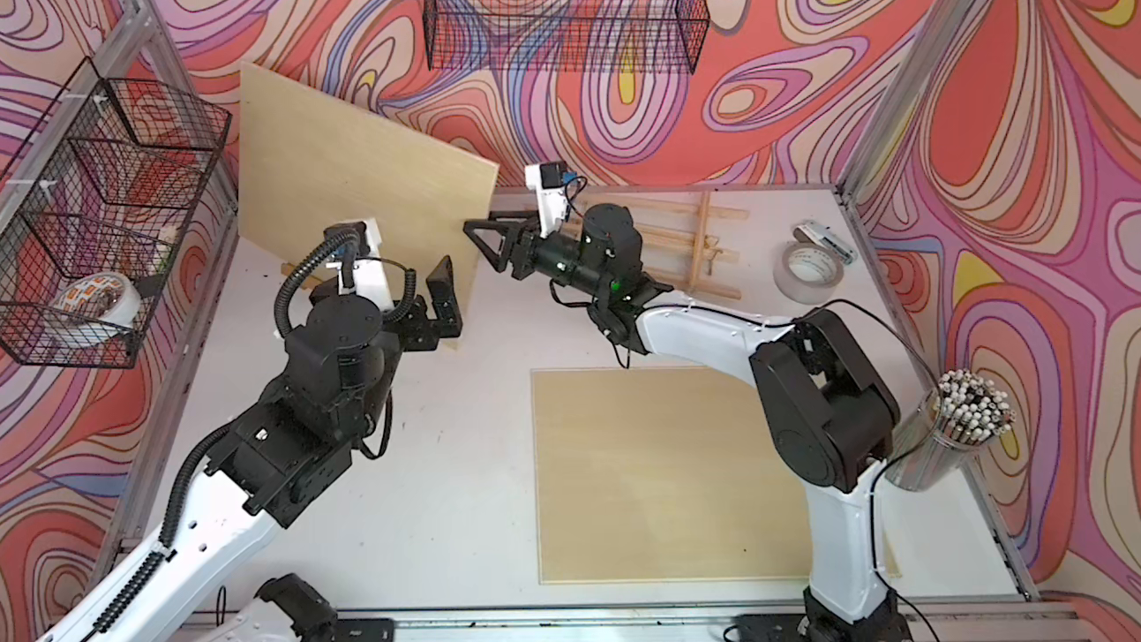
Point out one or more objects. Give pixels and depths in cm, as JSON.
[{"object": "patterned tape roll in basket", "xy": [114, 298], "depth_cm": 72.7}, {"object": "small silver metal object", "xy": [813, 232], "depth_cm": 112.8}]
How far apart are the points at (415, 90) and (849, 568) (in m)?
0.895
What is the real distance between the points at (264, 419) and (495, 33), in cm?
73.0
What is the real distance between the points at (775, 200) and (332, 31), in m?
0.853
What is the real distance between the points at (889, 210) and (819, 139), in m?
0.174
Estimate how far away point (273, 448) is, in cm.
48.8
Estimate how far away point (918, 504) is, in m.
0.866
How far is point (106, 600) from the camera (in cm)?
42.5
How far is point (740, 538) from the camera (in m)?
0.833
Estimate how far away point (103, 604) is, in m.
0.422
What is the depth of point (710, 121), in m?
1.157
